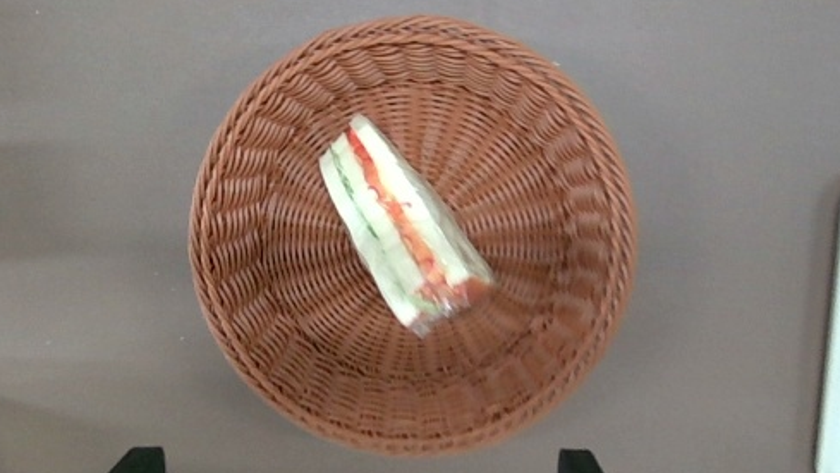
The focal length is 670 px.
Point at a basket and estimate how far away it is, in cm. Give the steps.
Location: (263, 276)
Endpoints: (189, 236), (634, 236)
Size in the image = 634 − 189 = 445 px
True size ≈ 29.1 cm
Distance = focal length × true size / size in the image = 670 × 29.1 / 445 = 43.8 cm
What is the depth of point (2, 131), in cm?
48.5
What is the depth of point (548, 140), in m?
0.454
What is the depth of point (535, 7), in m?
0.463
